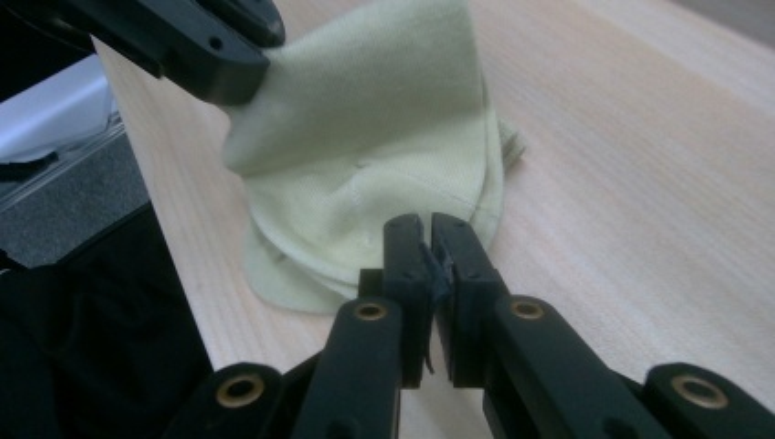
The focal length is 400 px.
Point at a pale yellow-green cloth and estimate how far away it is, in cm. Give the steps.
Pixel: (364, 143)
Endpoints: (249, 197), (488, 102)
Span in pixels = √((488 - 249)² + (197 - 102)²) = 257 px
Actual span ≈ 7.6 cm
Distance from the camera = focal length × actual span / span in pixels = 400 × 7.6 / 257 = 11.8 cm
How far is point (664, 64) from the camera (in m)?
0.141
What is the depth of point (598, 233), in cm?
12.1
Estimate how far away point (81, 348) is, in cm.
22.2
